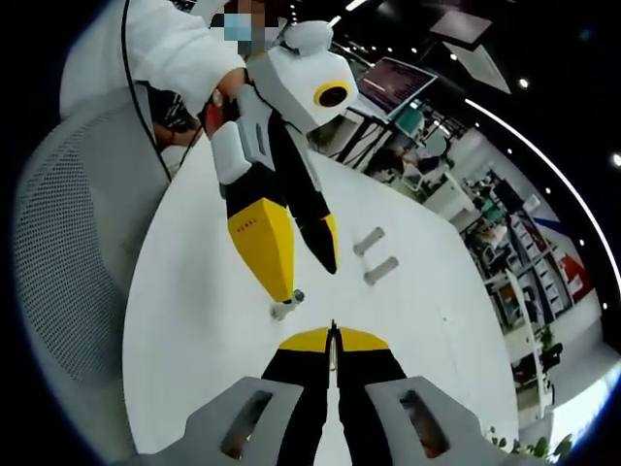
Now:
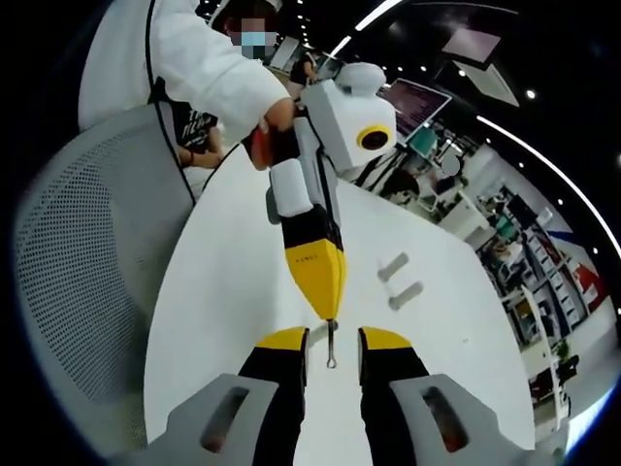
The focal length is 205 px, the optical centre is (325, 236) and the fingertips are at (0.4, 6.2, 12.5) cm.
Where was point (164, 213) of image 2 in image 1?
[141, 193]
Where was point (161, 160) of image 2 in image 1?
[137, 141]
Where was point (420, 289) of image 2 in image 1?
[395, 264]
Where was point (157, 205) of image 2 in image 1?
[133, 185]
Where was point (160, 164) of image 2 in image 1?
[136, 145]
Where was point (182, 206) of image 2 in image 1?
[158, 185]
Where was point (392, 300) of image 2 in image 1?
[367, 275]
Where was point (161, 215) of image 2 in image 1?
[138, 195]
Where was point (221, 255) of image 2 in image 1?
[194, 232]
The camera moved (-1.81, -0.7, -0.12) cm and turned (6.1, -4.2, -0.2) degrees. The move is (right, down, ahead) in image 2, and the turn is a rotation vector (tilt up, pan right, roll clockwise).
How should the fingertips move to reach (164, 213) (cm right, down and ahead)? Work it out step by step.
Match in image 1: (141, 193)
Lens distortion: too large to triangulate
Depth: about 20.2 cm
Right of the camera: about -20.7 cm
Down from the camera: about -3.0 cm
From the fingertips = (right, down, depth) - fingertips = (-20.7, -3.0, 20.2) - (0.4, 6.2, 12.5) = (-21.1, -9.2, 7.7) cm
Between the fingers? no
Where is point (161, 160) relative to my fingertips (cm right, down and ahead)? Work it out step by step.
Match in image 1: (137, 141)
Lens distortion: too large to triangulate
Depth: about 18.0 cm
Right of the camera: about -20.3 cm
Down from the camera: about -9.4 cm
From the fingertips = (right, down, depth) - fingertips = (-20.3, -9.4, 18.0) - (0.4, 6.2, 12.5) = (-20.7, -15.6, 5.5) cm
Between the fingers? no
